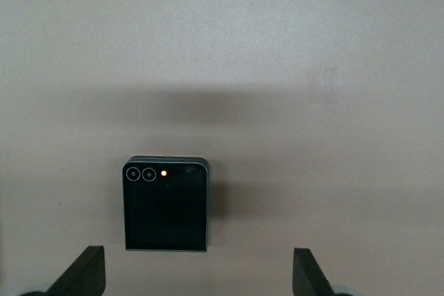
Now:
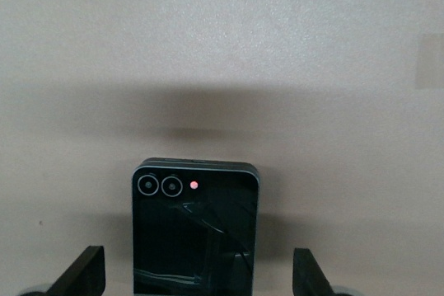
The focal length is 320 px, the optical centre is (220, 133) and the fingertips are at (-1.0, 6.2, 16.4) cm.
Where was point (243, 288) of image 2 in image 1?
[200, 243]
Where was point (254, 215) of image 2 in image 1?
[204, 192]
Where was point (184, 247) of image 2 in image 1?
[159, 215]
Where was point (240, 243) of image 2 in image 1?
[196, 211]
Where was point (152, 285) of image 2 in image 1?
[139, 242]
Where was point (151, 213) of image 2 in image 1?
[136, 192]
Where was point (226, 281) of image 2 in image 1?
[188, 238]
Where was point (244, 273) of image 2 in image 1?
[199, 232]
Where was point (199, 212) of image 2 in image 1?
[168, 191]
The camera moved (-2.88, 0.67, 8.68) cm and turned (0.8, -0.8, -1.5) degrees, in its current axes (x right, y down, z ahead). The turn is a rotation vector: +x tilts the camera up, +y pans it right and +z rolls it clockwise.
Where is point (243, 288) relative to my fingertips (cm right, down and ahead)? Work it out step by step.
In image 1: (200, 243)
Lens distortion: small
Corrected for the turn = (200, 243) rotated by (-0.8, 0.8, 1.5) degrees = (201, 247)
Parallax in x = 201 - 243 = -42 px
Pixels from centre = 201 - 220 = -19 px
Depth = (focal length * move right - pixels from centre * move ahead) / parallax = (320 * (-2.88) - (-19) * 8.68) / (-42) = (-921.6 - (-164.92)) / (-42) = -756.68 / (-42) = 18.0 cm
Right of the camera = (x - centre x) * depth / focal length = (243 - 220) * 18.0 / 320 = 1.3 cm
Down from the camera = (y - centre y) * depth / focal length = (288 - 133) * 18.0 / 320 = 8.7 cm
Offset = (right, down, depth) - fingertips = (1.3, 8.7, 18.0) - (-1.0, 6.2, 16.4) = (2.3, 2.5, 1.6) cm
If I closed now, would that point be between the fingertips? no
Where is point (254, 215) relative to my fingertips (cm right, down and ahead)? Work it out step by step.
In image 1: (204, 192)
Lens distortion: small
Corrected for the turn = (204, 192) rotated by (-0.8, 0.8, 1.5) degrees = (207, 196)
Parallax in x = 207 - 254 = -47 px
Pixels from centre = 207 - 220 = -13 px
Depth = (focal length * move right - pixels from centre * move ahead) / parallax = (320 * (-2.88) - (-13) * 8.68) / (-47) = (-921.6 - (-112.84)) / (-47) = -808.76 / (-47) = 17.2 cm
Right of the camera = (x - centre x) * depth / focal length = (254 - 220) * 17.2 / 320 = 1.8 cm
Down from the camera = (y - centre y) * depth / focal length = (215 - 133) * 17.2 / 320 = 4.4 cm
Offset = (right, down, depth) - fingertips = (1.8, 4.4, 17.2) - (-1.0, 6.2, 16.4) = (2.8, -1.8, 0.8) cm
If I closed now, would that point be between the fingertips? maybe
